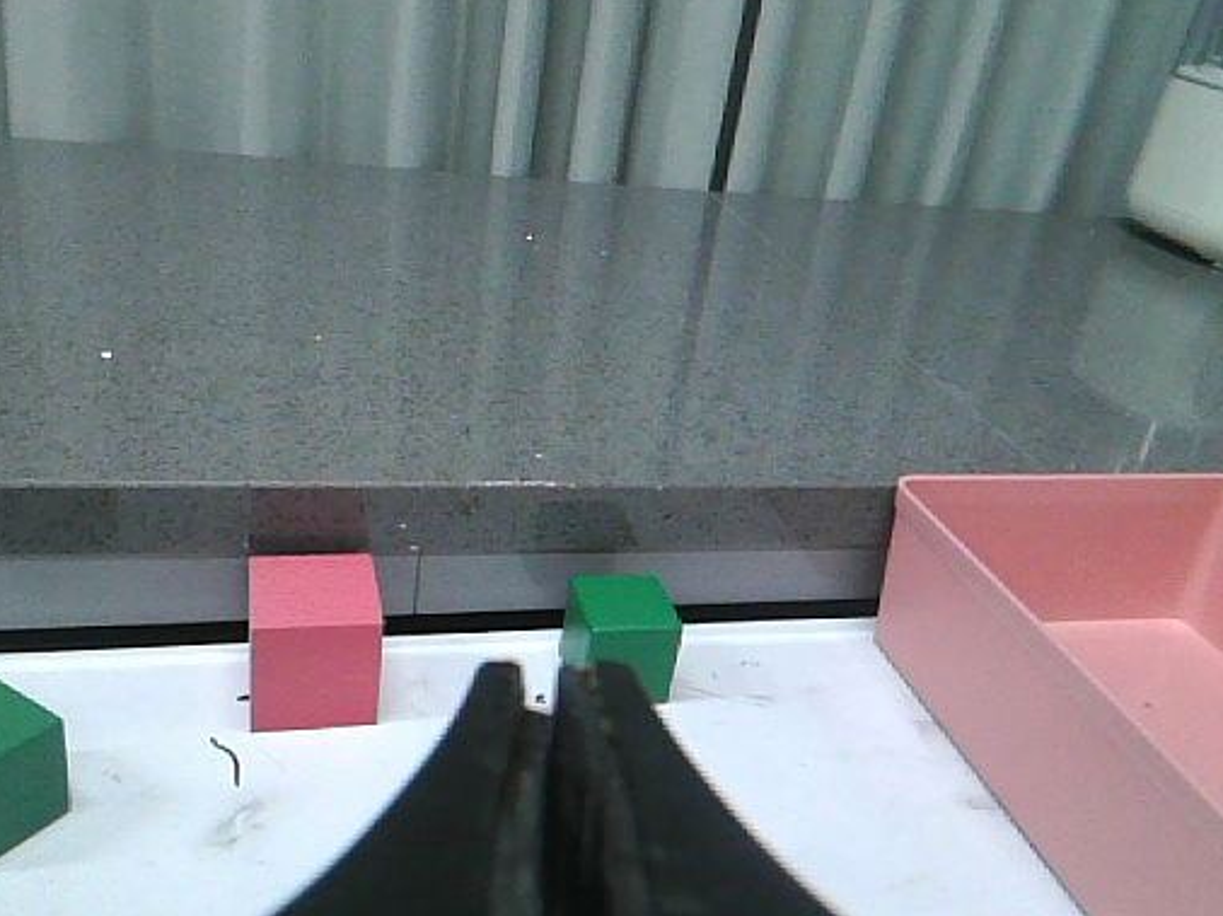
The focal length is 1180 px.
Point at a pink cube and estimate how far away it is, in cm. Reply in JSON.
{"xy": [315, 605], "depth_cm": 55.2}
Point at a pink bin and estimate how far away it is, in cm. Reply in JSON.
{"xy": [1115, 639], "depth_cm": 72.2}
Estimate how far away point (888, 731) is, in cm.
61.8
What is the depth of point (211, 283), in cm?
80.4
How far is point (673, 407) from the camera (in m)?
0.719
